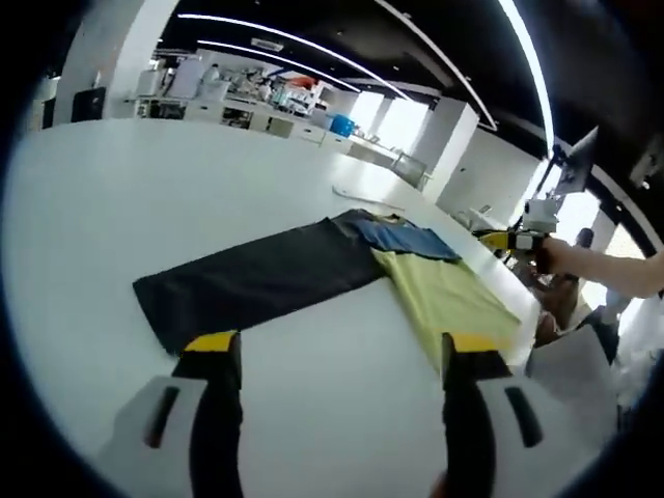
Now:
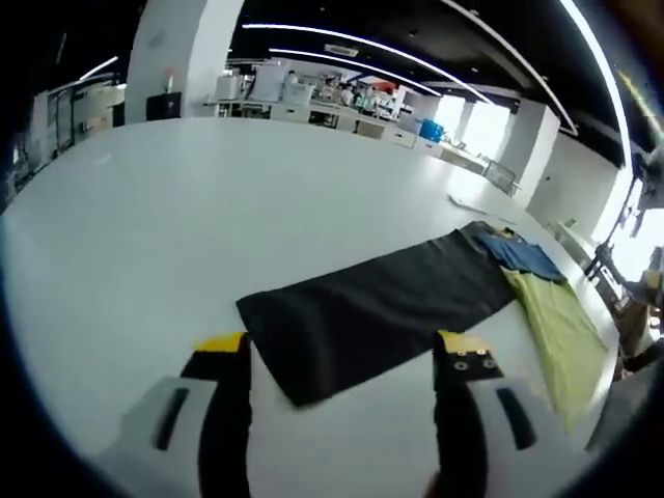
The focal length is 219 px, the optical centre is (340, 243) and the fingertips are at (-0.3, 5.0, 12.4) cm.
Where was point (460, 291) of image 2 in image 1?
[318, 269]
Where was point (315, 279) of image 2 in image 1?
[195, 261]
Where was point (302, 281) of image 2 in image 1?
[186, 263]
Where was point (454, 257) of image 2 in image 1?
[318, 241]
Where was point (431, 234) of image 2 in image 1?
[300, 223]
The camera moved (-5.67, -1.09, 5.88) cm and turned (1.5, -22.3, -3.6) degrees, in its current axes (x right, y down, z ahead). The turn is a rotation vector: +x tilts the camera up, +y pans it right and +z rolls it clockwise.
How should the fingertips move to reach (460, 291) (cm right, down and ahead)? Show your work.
Match in image 1: (318, 269)
Lens distortion: too large to triangulate
Depth by eye ≈ 21.6 cm
Right of the camera ≈ 13.4 cm
Down from the camera ≈ 5.4 cm
Offset = (right, down, depth) - fingertips = (13.4, 5.4, 21.6) - (-0.3, 5.0, 12.4) = (13.7, 0.4, 9.2) cm
Between the fingers? no
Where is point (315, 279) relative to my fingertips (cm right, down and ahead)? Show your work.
Match in image 1: (195, 261)
Lens distortion: too large to triangulate
Depth by eye ≈ 18.7 cm
Right of the camera = (x - centre x) * depth / focal length = (315 - 340) * 18.7 / 219 = -2.1 cm
Down from the camera = (y - centre y) * depth / focal length = (279 - 243) * 18.7 / 219 = 3.1 cm
Offset = (right, down, depth) - fingertips = (-2.1, 3.1, 18.7) - (-0.3, 5.0, 12.4) = (-1.8, -1.9, 6.3) cm
Between the fingers? no
